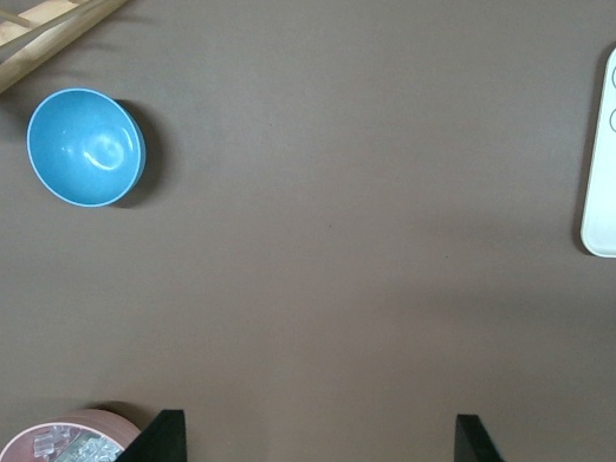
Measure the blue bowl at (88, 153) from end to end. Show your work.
True size ≈ 13.5 cm
Opposite edges: (46, 185), (123, 108)
Size in pixels = √((123 − 46)² + (185 − 108)²) = 109 px
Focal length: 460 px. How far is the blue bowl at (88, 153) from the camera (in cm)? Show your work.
Distance from the camera = focal length × true size / size in pixels = 460 × 13.5 / 109 = 57.0 cm
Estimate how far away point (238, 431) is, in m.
0.66
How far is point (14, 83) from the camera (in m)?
0.56
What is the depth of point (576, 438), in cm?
65.3
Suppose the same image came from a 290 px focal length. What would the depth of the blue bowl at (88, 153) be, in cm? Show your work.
Distance from the camera = focal length × true size / size in pixels = 290 × 13.5 / 109 = 35.9 cm
